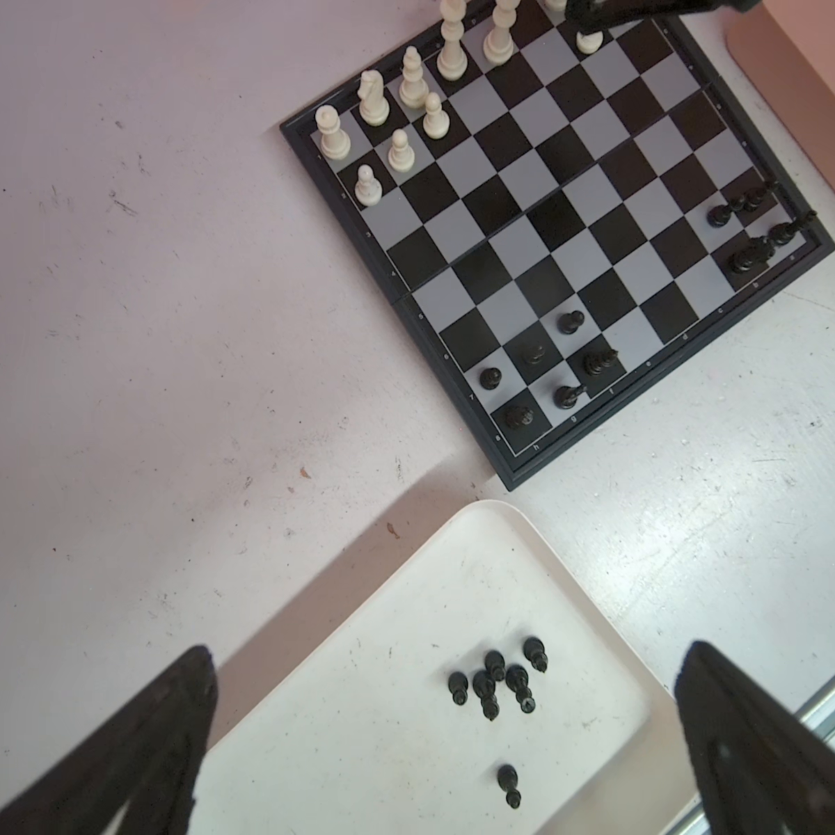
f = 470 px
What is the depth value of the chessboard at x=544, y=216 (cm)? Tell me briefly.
About 28.6 centimetres from the camera.
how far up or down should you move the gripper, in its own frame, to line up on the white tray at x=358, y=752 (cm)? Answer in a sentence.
It's 20.6 centimetres down in the gripper's frame.
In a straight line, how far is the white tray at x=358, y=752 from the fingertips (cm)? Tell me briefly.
23.5 centimetres, roughly.
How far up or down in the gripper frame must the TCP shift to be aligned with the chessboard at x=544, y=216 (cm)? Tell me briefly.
5.9 centimetres up in the wrist view.
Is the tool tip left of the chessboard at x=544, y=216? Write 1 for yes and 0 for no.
1
